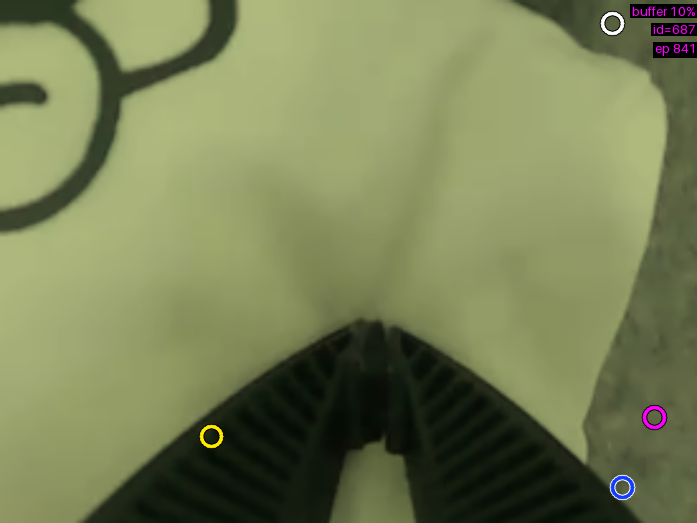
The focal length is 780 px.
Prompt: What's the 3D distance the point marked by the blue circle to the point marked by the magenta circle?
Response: 0.7 inches.

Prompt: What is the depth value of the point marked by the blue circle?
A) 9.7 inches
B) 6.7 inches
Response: B

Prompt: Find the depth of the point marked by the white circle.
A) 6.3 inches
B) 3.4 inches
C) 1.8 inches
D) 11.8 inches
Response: A

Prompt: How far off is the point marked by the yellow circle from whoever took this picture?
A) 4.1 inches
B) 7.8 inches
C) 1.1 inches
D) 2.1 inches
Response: A

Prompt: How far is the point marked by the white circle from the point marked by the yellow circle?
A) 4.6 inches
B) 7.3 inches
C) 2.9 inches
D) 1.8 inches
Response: A

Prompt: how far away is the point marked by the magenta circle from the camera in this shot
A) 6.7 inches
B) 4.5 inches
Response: A

